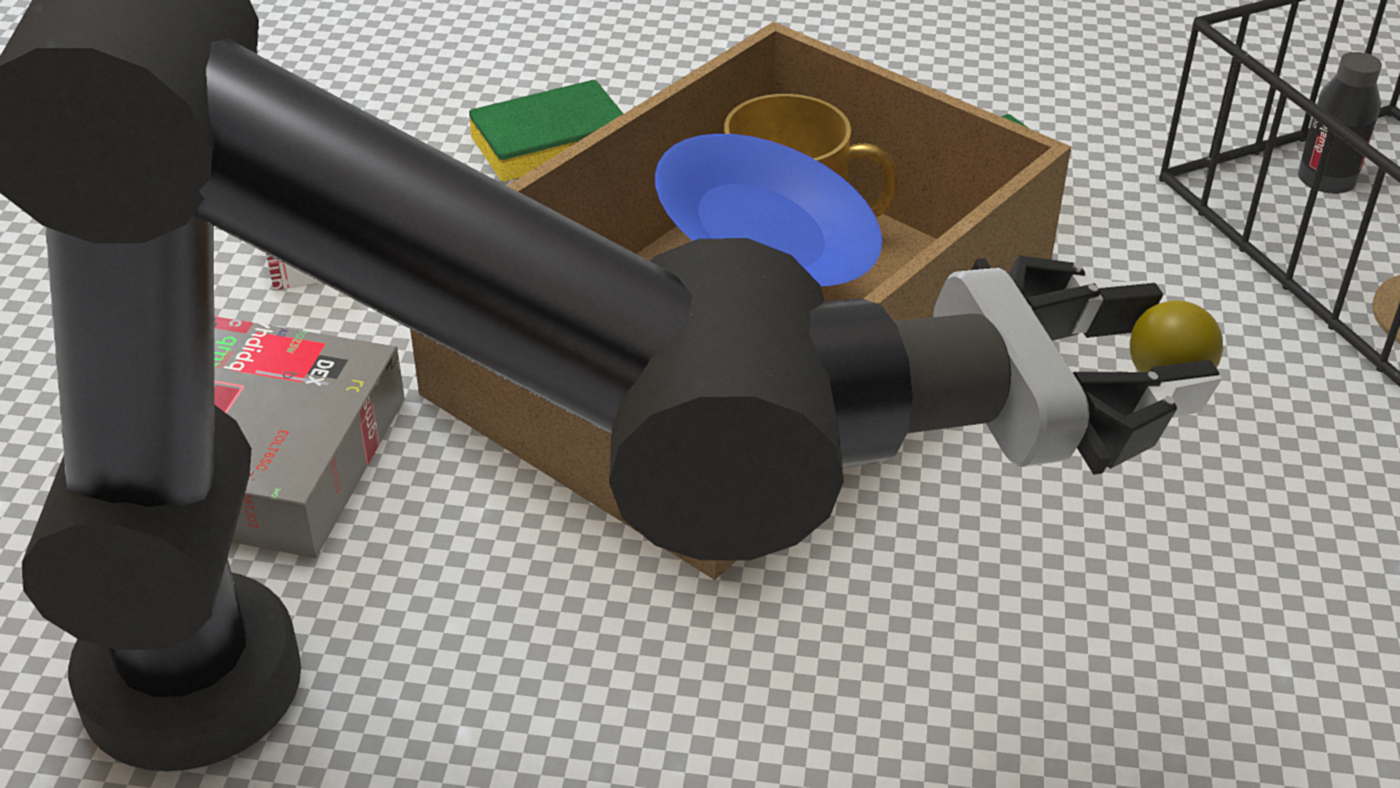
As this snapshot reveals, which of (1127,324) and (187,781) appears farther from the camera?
(187,781)

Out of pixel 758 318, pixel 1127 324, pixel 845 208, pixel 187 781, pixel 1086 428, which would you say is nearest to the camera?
pixel 758 318

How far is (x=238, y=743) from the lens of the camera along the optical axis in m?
0.94

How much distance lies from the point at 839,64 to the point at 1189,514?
0.42 meters

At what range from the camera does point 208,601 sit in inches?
33.93

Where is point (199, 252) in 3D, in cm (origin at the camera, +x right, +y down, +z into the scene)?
(-22.1, -6.2, 76.4)

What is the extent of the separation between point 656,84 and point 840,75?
0.775 feet

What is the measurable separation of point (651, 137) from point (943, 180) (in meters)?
0.22

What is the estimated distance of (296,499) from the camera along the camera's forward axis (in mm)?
1030

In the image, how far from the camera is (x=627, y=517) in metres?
0.70

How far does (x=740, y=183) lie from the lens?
3.887 feet

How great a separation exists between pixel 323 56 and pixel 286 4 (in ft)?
0.33

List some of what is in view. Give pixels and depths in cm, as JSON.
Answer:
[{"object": "plate", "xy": [769, 203], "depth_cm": 117.8}, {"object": "bottle", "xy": [1351, 109], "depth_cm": 130.5}]

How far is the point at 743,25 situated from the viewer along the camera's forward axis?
1542 mm

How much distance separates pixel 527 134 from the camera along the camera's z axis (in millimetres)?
1362

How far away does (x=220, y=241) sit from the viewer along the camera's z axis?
1299mm

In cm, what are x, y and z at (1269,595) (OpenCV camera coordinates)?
(34.2, 12.1, 104.1)

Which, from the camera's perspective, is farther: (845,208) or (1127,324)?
(845,208)
